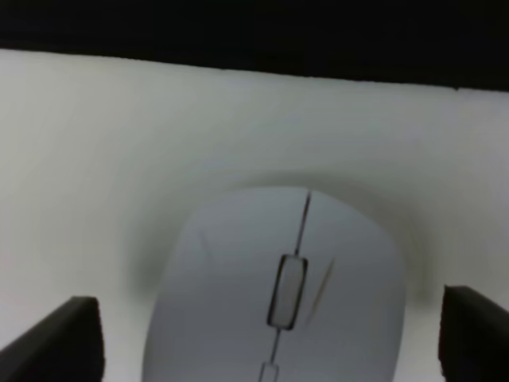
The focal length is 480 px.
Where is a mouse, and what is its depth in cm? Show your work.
Pixel: (278, 306)
Edge pixels: (161, 284), (404, 284)
Size in pixels = 404 − 161 = 243 px
Actual size ≈ 6.5 cm
Distance = focal length × actual size ÷ size in pixels = 480 × 6.5 ÷ 243 = 12.8 cm
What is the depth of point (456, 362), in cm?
11.1
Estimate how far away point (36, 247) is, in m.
0.144
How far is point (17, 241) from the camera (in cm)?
14.3
